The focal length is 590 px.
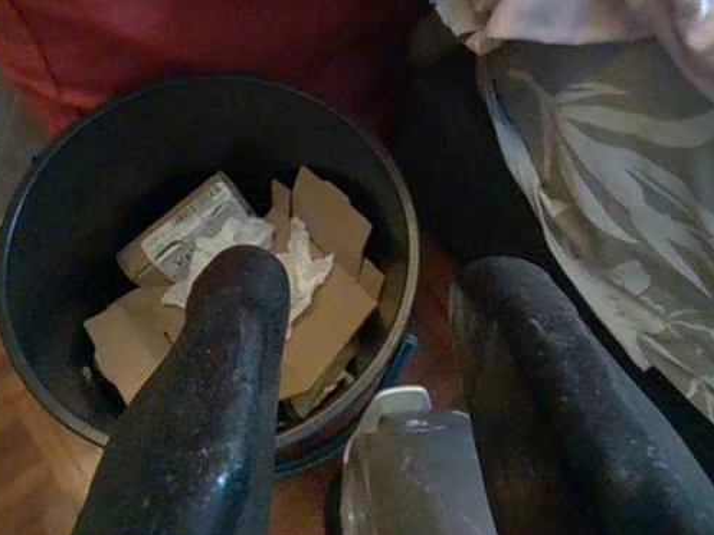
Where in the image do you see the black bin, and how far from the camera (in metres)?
(39, 265), 0.427 metres

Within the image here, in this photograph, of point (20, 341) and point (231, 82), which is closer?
point (20, 341)

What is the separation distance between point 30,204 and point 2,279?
2.38 inches

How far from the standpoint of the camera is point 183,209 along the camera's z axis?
52.8 cm

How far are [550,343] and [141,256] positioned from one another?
50.1cm

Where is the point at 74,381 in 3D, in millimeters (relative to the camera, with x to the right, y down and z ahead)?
(-206, 83, 413)

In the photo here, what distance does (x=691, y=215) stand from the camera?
0.376 metres

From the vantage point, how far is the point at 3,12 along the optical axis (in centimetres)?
36.4

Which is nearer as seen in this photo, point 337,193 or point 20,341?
point 20,341

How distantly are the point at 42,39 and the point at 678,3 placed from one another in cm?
39.2

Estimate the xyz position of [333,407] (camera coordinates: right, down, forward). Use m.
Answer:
(-0.015, 0.087, 0.360)

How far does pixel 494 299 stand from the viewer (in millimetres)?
89

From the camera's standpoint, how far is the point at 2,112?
569 mm

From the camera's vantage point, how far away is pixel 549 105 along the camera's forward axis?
0.416 m

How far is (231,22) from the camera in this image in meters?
0.444

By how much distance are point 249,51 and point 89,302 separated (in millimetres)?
254

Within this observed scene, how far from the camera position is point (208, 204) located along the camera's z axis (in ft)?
1.734

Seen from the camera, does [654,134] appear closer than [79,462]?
Yes
